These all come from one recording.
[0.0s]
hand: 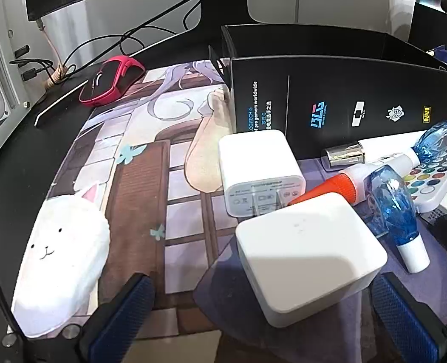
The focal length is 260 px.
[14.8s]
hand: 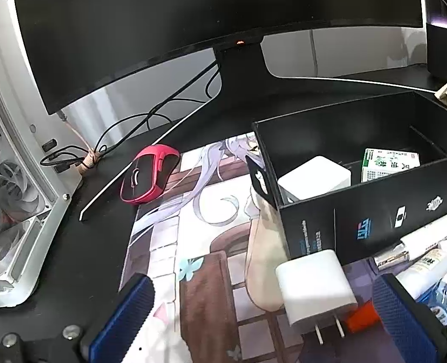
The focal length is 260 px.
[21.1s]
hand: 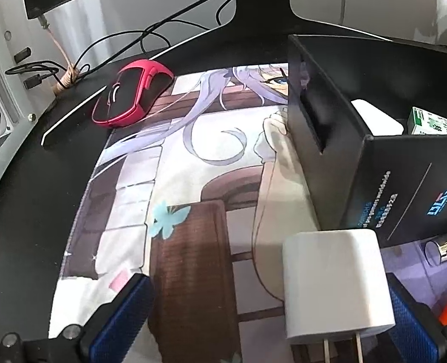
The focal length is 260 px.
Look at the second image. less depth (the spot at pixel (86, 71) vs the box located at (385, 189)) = box located at (385, 189)
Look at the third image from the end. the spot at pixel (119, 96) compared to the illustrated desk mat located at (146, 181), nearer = illustrated desk mat located at (146, 181)
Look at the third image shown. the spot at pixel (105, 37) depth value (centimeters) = 44.7
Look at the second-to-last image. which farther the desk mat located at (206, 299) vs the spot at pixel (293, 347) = desk mat located at (206, 299)
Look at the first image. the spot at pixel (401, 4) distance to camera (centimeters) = 44.3
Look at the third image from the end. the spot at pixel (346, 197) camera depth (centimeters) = 12.4
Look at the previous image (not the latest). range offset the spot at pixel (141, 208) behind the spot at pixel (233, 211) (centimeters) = 5.5
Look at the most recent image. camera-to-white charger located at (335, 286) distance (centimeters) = 8.1
